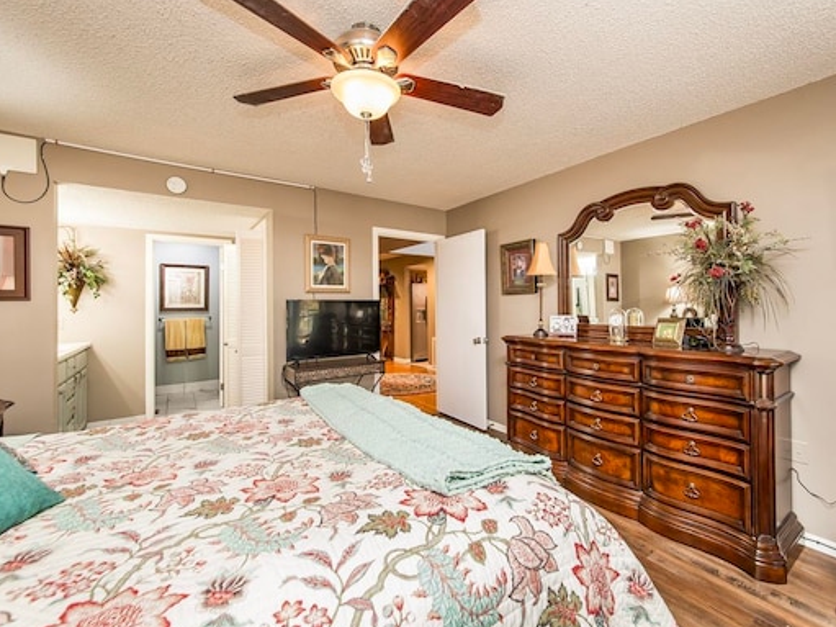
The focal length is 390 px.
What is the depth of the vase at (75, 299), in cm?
409.0
